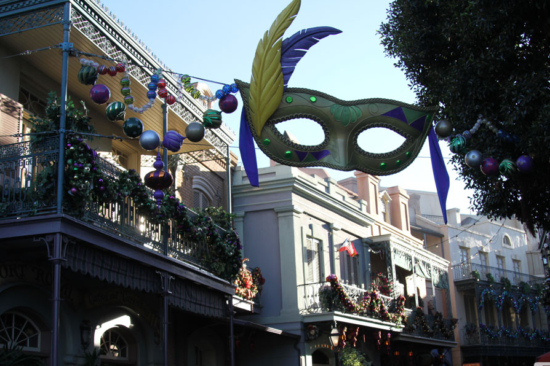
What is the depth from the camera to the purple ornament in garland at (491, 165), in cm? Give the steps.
Edges: (480, 166), (499, 166)
True span parallel to the image plane ≈ 26.9 cm
Span in the image = 499 - 480 = 19 px
Focal length ≈ 670 px
Depth = focal length × true span / span in the image = 670 × 26.9 / 19 = 948.6 cm
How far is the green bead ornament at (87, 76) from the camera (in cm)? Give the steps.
Edges: (77, 74), (98, 74)
True span parallel to the image plane ≈ 26.4 cm
Span in the image = 98 - 77 = 21 px
Depth = focal length × true span / span in the image = 670 × 26.4 / 21 = 842.3 cm
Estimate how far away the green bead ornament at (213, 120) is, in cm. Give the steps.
Edges: (212, 109), (212, 128)
True span parallel to the image plane ≈ 25.9 cm
Span in the image = 128 - 109 = 19 px
Depth = focal length × true span / span in the image = 670 × 25.9 / 19 = 913.3 cm
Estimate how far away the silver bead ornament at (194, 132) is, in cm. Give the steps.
Edges: (195, 121), (195, 142)
True span parallel to the image plane ≈ 26.6 cm
Span in the image = 142 - 121 = 21 px
Depth = focal length × true span / span in the image = 670 × 26.6 / 21 = 848.7 cm
